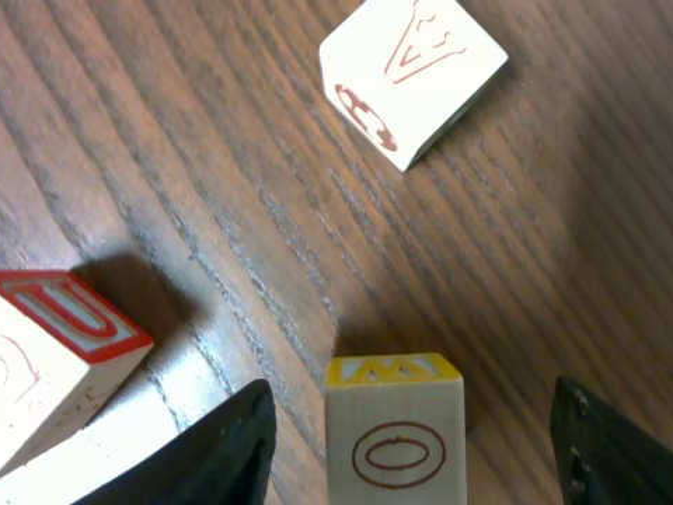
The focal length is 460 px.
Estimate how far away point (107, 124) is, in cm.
11.5
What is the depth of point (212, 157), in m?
0.118
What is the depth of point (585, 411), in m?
0.077
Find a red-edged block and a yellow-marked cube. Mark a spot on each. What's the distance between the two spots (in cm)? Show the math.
Red-edged block: pixel (52, 345), depth: about 8.6 cm
Yellow-marked cube: pixel (396, 399), depth: about 9.0 cm
Difference in the image plane: about 6.7 cm
Depth difference = 9.0 - 8.6 = 0.4 cm
Straight-line distance = sqrt(difference in the image plane^2 + depth difference^2) = sqrt(6.7^2 + 0.4^2) = 6.7 cm
